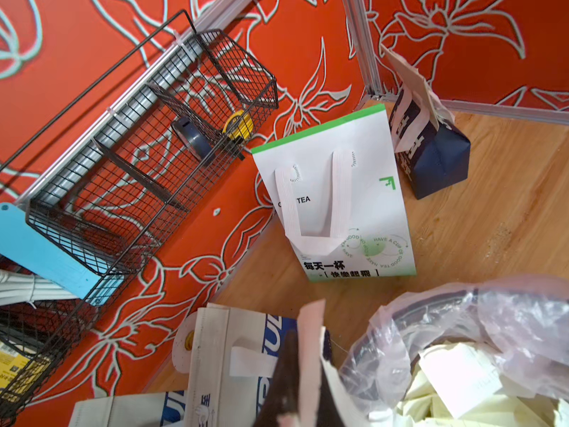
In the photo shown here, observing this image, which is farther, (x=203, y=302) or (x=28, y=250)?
(x=203, y=302)

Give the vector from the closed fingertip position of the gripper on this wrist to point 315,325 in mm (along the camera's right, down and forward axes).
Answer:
(6, -7, -2)

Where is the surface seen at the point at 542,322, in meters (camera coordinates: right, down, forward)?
(0.154, 0.061, 0.134)

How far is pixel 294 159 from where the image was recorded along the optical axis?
1.122 feet

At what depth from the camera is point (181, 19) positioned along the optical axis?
0.390m

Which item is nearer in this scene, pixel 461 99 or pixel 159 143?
pixel 159 143

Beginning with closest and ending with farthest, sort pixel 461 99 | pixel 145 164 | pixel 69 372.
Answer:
pixel 145 164, pixel 69 372, pixel 461 99

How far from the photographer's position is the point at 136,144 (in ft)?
1.387

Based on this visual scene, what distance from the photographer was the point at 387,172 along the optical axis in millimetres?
307

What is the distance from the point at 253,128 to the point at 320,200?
15.7cm

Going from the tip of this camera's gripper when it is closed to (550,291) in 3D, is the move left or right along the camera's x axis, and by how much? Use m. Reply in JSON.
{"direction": "right", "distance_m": 0.152}

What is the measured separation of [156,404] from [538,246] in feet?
1.905

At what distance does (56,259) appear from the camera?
1.060 ft

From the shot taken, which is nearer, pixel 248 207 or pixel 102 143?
pixel 102 143

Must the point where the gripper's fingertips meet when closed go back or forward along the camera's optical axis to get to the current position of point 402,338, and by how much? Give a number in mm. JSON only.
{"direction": "forward", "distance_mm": 74}

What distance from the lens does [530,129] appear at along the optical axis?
0.425 meters

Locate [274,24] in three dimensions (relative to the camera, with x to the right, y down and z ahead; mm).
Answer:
(-20, -369, 489)

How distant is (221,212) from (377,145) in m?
0.402

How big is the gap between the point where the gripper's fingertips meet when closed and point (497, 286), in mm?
141

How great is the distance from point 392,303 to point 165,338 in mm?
619

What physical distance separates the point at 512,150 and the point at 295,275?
49.0cm

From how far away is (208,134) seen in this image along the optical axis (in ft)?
1.273

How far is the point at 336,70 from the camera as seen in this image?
25.11 inches

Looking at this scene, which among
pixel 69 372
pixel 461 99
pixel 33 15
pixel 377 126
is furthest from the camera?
pixel 461 99

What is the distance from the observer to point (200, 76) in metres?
0.443

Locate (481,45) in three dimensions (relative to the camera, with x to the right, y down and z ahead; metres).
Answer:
(0.419, -0.334, 0.470)

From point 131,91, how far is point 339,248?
0.392 meters
